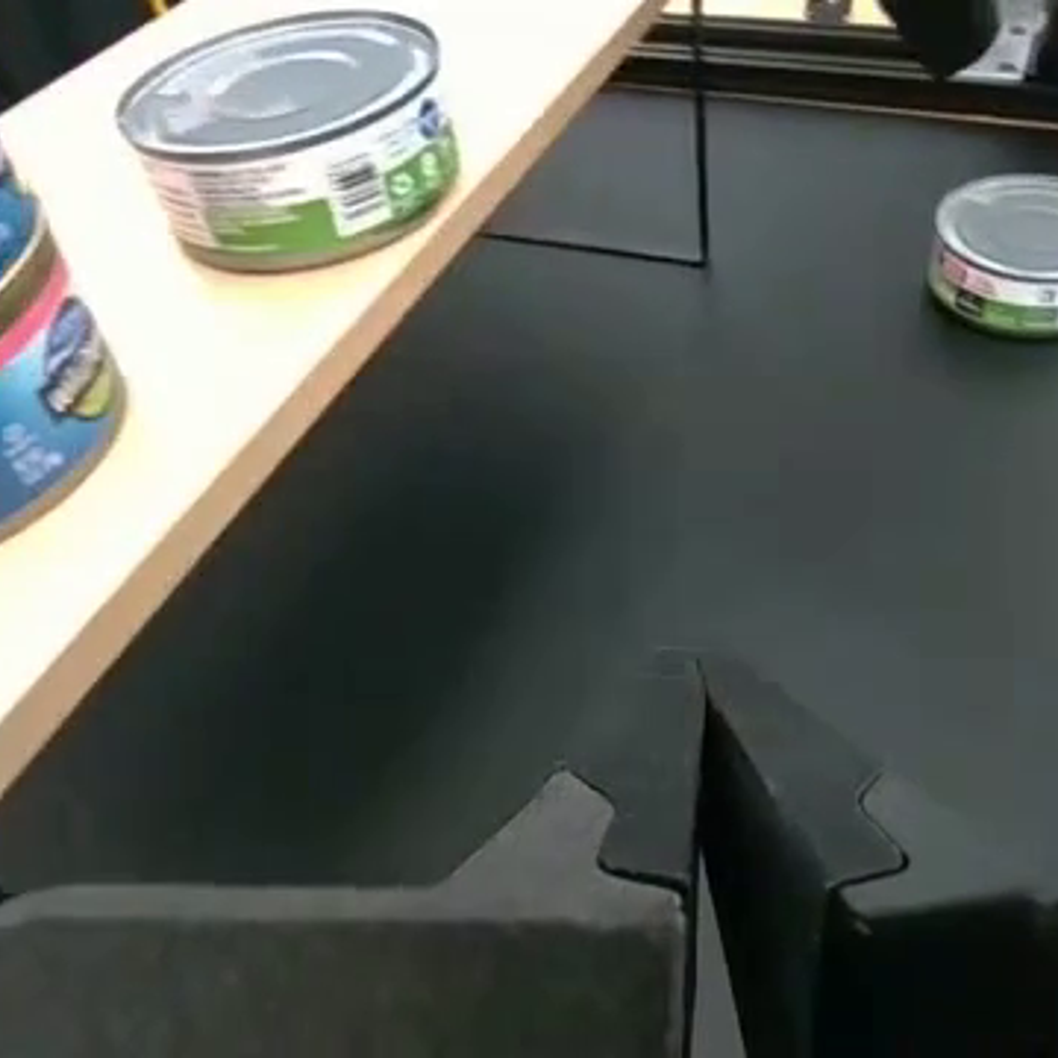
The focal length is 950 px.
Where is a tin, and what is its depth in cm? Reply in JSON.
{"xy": [286, 127], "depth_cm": 22.4}
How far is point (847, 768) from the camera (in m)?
0.07
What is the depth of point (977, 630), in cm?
33.3
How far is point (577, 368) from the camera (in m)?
0.45
